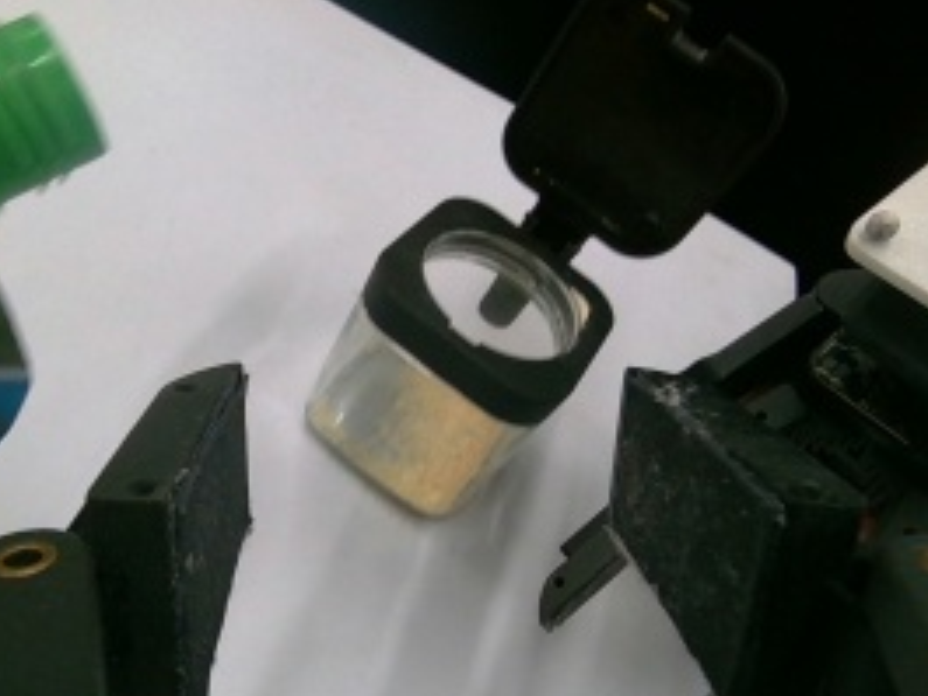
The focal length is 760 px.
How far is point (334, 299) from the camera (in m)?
0.339
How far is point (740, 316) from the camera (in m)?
0.445
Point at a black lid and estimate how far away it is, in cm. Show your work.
Pixel: (642, 124)
Opposite edges: (539, 66), (727, 188)
Span in pixels = sqrt((727 - 539)^2 + (188 - 66)^2) = 224 px
Real span: about 7.4 cm
Depth = focal length * real span / span in pixels = 760 * 7.4 / 224 = 25.1 cm
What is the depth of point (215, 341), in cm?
30.2
